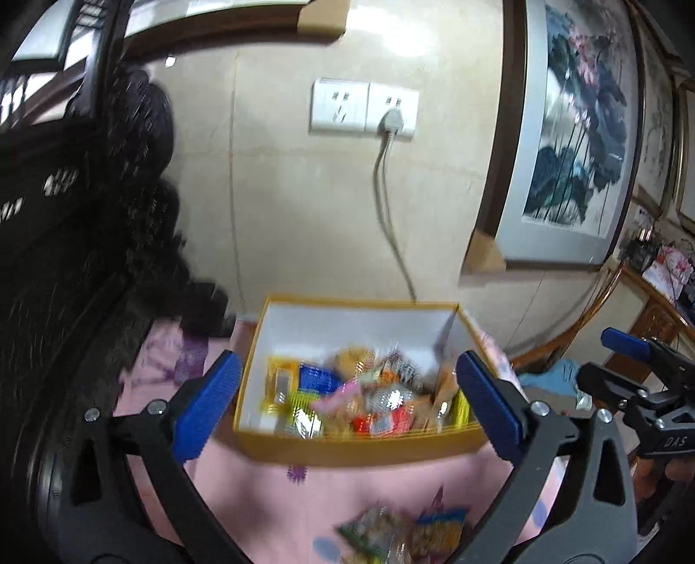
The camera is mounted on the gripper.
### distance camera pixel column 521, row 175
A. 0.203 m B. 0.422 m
B.

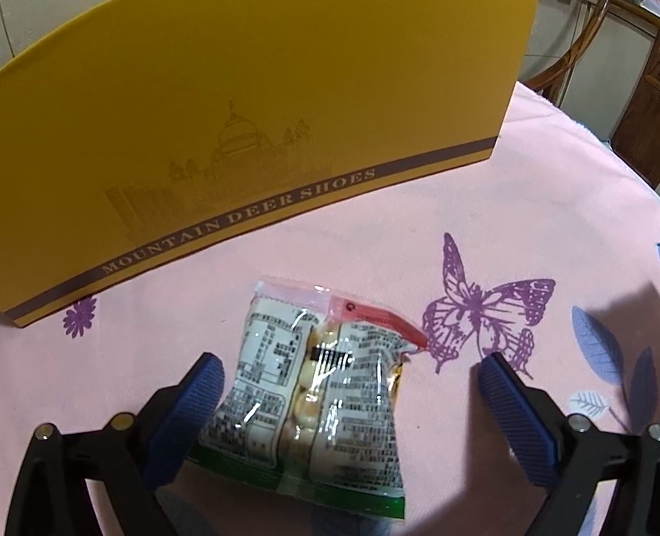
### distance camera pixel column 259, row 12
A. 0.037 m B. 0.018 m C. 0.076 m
C.

